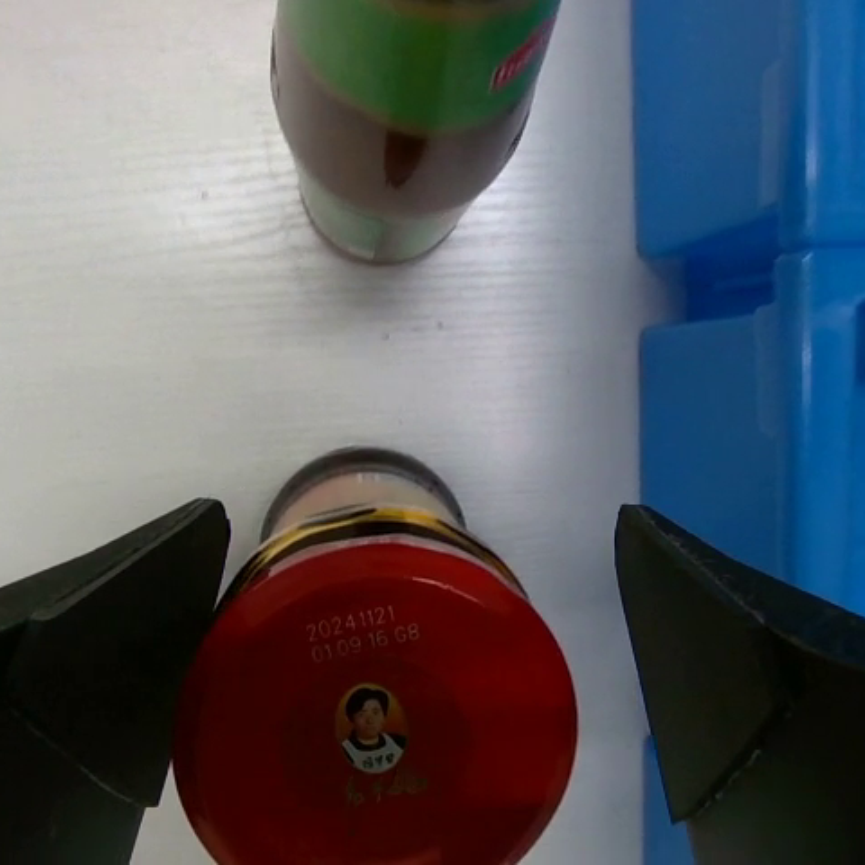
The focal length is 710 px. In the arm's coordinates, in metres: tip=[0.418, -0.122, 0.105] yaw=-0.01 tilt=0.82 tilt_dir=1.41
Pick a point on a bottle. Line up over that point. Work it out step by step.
Bottle: pixel (402, 98)
Going straight down, the gripper lands at: (416, 518)
Error right in the image ≈ -0.006 m
Error up in the image ≈ 0.071 m
Image right, in the arm's axes = (cos(yaw), sin(yaw)) = (cos(-0.01), sin(-0.01)) = (1.000, -0.010)
Image up, in the arm's axes = (-sin(yaw), cos(yaw)) = (0.010, 1.000)
Move = error right × image right + error up × image up = -0.006 × (1.000, -0.010) + 0.071 × (0.010, 1.000) = (-0.005, 0.071) m
Goal = tip + move = (0.418, -0.122) + (-0.005, 0.071) = (0.413, -0.051) m
Length of the move = √((-0.005)² + 0.071²) = 0.071 m
Already lined up (within 0.02 m)? 0.071 ≥ 0.02, so no
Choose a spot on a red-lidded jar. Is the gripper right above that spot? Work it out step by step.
Red-lidded jar: pixel (377, 710)
Going straight down, the gripper lands at: (416, 518)
Error right in the image ≈ -0.011 m
Error up in the image ≈ -0.023 m
Image right, in the arm's axes = (cos(yaw), sin(yaw)) = (cos(-0.01), sin(-0.01)) = (1.000, -0.010)
Image up, in the arm's axes = (-sin(yaw), cos(yaw)) = (0.010, 1.000)
Move = error right × image right + error up × image up = -0.011 × (1.000, -0.010) + (-0.023) × (0.010, 1.000) = (-0.011, -0.023) m
Goal = tip + move = (0.418, -0.122) + (-0.011, -0.023) = (0.407, -0.145) m
Length of the move = √((-0.011)² + (-0.023)²) = 0.025 m
Lined up (within 0.02 m)? 0.025 ≥ 0.02, so no
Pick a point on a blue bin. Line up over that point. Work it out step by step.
Blue bin: pixel (806, 413)
Going straight down, the gripper lands at: (416, 518)
Error right in the image ≈ 0.079 m
Error up in the image ≈ 0.022 m
Image right, in the arm's axes = (cos(yaw), sin(yaw)) = (cos(-0.01), sin(-0.01)) = (1.000, -0.010)
Image up, in the arm's axes = (-sin(yaw), cos(yaw)) = (0.010, 1.000)
Move = error right × image right + error up × image up = 0.079 × (1.000, -0.010) + 0.022 × (0.010, 1.000) = (0.079, 0.021) m
Goal = tip + move = (0.418, -0.122) + (0.079, 0.021) = (0.497, -0.101) m
Length of the move = √(0.079² + 0.021²) = 0.082 m
Already lined up (within 0.02 m)? 0.082 ≥ 0.02, so no
